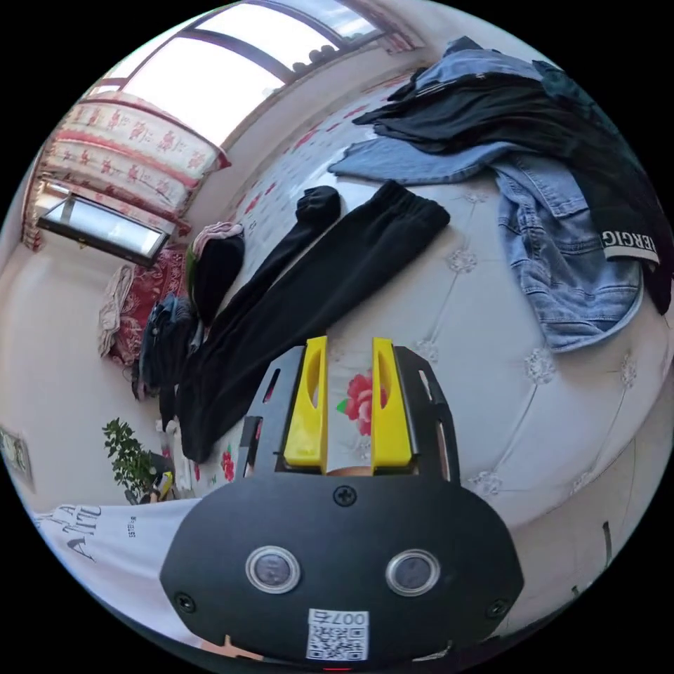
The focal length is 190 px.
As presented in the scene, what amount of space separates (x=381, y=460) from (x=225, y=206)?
6.818ft

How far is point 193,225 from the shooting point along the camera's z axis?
1.331 metres

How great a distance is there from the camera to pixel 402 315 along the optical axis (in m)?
0.231

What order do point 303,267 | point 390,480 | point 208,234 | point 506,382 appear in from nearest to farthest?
1. point 390,480
2. point 506,382
3. point 303,267
4. point 208,234

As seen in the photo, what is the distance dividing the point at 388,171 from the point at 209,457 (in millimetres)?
907

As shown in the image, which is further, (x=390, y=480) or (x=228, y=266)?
(x=228, y=266)

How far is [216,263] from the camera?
587 mm

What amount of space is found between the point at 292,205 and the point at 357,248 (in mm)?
418

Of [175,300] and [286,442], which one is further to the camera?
[175,300]

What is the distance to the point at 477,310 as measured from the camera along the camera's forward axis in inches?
7.02

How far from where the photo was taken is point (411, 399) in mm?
77

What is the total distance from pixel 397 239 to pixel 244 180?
1.819 meters

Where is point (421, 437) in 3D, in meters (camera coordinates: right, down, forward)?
(0.031, 0.035, 0.063)

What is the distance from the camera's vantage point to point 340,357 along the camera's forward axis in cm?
27.2

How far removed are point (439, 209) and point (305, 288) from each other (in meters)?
0.249

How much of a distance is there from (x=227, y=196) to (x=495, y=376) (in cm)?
206.6

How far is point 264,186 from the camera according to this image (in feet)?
2.982

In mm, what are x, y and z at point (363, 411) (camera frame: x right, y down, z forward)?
(33, 83, 230)

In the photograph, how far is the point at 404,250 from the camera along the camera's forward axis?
23.3cm

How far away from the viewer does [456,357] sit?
18.2 cm

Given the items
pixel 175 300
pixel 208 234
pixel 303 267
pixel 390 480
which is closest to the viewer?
pixel 390 480

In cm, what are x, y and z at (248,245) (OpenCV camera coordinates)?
(-35.8, -39.5, 69.0)
